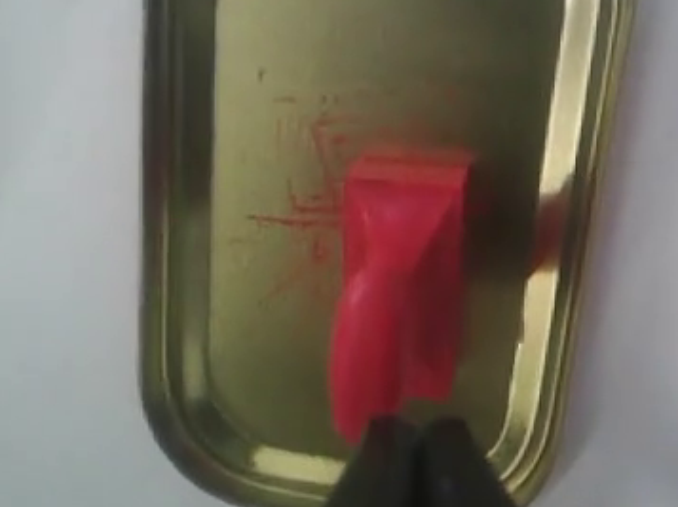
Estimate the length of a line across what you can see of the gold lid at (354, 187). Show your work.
Real span ≈ 9.1 cm
Opposite edges: (143, 184), (595, 191)
Span in pixels = √((595 − 143)² + (191 − 184)²) = 452 px
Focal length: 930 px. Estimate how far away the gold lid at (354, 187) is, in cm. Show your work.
Depth = focal length × real span ÷ span in pixels = 930 × 9.1 ÷ 452 = 18.7 cm
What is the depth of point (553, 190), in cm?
17.8
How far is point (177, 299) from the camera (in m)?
0.20
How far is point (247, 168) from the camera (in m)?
0.19
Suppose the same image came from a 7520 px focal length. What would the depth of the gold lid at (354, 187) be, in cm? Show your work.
Depth = focal length × real span ÷ span in pixels = 7520 × 9.1 ÷ 452 = 151.4 cm
